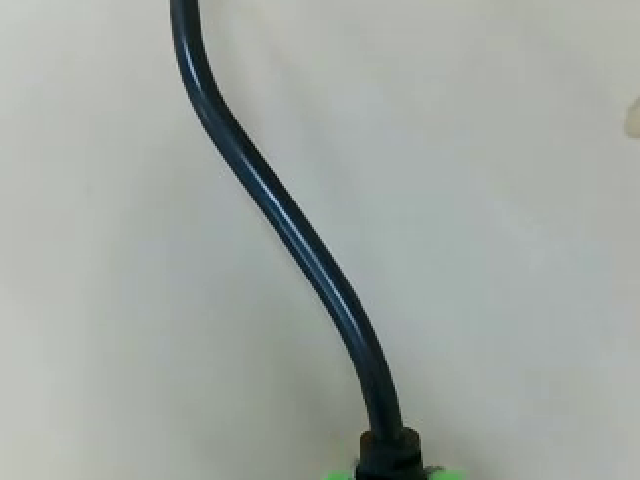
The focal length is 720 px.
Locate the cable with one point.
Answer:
(251, 168)

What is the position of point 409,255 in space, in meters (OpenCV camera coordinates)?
(0.026, 0.004, 0.204)

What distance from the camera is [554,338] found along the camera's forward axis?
19.9 cm

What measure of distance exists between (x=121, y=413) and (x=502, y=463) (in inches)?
4.42

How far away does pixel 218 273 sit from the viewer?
20.5 cm

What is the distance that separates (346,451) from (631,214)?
11.1 centimetres

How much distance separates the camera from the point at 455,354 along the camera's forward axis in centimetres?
20.0

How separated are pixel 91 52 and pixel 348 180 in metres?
0.093

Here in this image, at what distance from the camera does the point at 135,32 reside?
218 millimetres

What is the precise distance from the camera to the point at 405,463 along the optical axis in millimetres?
129

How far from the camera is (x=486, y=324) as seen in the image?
0.201 meters

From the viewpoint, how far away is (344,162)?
0.686 feet

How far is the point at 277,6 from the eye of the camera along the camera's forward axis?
0.217 meters

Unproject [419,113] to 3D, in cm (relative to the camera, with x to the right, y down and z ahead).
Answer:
(2.9, -3.8, 21.0)

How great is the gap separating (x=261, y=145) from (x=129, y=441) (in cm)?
9.5
